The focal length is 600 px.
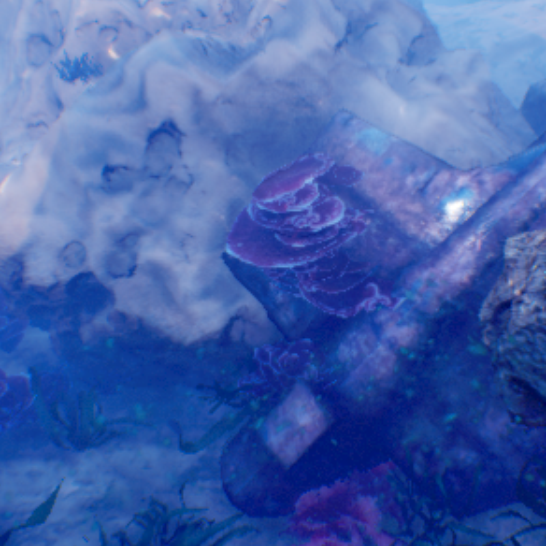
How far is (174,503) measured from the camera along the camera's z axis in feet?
23.5

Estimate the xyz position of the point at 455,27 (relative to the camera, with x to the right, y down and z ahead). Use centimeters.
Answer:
(516, -693, 1614)

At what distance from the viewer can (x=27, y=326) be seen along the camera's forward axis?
1055 cm

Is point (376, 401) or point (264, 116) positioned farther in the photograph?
point (264, 116)

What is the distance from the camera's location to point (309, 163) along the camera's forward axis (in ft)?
22.7

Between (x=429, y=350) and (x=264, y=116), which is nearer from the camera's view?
(x=429, y=350)

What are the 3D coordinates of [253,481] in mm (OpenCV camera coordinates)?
(-190, 2340, 6933)

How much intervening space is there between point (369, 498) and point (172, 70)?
612 cm

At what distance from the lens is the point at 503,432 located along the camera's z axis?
6.13m

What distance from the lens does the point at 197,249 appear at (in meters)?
8.24

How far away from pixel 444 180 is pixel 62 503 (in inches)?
223

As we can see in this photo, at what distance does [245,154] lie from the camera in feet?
28.7

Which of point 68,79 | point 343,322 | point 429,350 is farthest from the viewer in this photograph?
point 68,79

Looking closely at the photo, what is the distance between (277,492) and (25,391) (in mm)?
3651

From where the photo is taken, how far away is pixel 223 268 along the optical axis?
8076mm

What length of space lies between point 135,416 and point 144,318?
5.78ft

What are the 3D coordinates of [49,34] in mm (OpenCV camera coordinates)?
(-4154, -4516, 11412)

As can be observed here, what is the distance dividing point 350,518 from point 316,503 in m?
0.44

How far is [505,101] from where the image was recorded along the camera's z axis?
10.1 meters

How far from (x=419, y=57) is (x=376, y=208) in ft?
13.0

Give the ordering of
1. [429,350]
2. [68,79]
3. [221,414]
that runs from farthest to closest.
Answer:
[68,79] > [221,414] > [429,350]

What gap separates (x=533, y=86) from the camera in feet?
31.8

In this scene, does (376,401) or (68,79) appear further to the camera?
(68,79)
